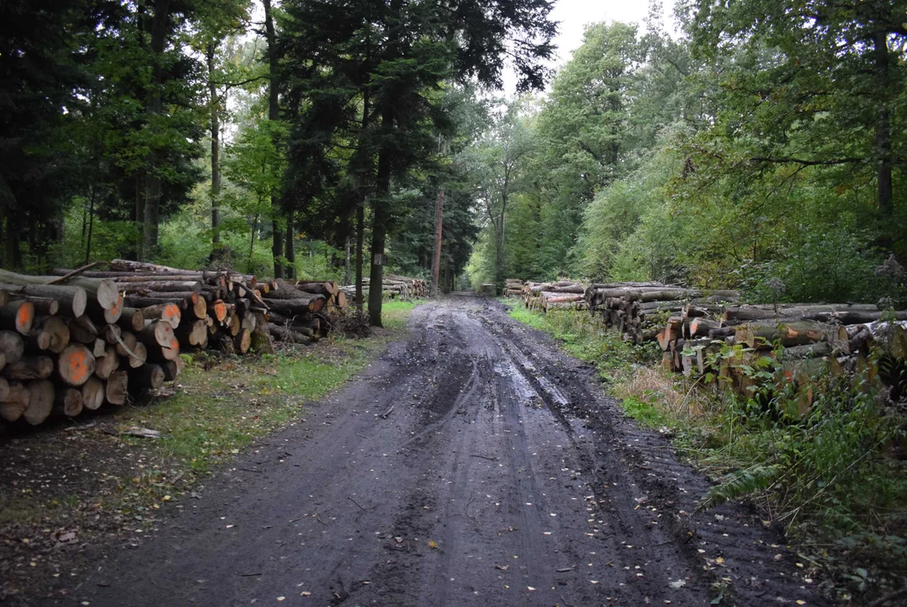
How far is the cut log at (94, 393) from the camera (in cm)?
591.0
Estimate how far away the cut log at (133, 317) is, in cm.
647.7
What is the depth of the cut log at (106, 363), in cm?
610.5
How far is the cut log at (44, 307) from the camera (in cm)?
544.5
